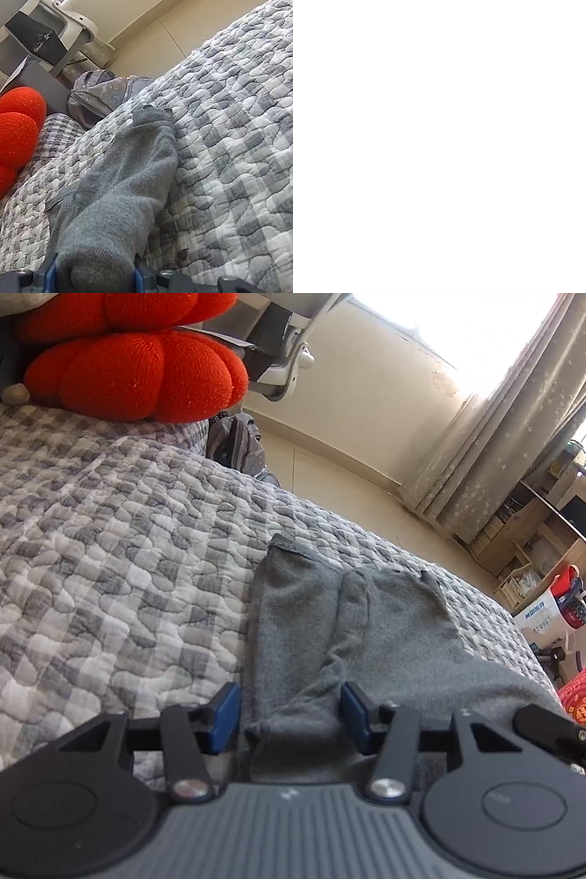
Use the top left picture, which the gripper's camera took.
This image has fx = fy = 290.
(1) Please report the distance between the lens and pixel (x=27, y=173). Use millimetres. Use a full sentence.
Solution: From the lens, pixel (x=27, y=173) is about 590 mm away.
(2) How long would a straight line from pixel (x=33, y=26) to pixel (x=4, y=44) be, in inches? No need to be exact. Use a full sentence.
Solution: Pixel (x=33, y=26) and pixel (x=4, y=44) sit about 5 in from each other.
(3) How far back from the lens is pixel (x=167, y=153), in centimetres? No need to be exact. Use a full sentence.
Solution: Relative to the camera, pixel (x=167, y=153) sits at a depth of 25 cm.
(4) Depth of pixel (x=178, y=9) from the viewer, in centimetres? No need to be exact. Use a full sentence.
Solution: Pixel (x=178, y=9) appears at a camera distance of 196 cm.
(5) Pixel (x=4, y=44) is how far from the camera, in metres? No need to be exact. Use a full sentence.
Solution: Along the camera's viewing axis, pixel (x=4, y=44) is 0.95 m out.
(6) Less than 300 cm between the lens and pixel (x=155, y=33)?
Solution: Yes.
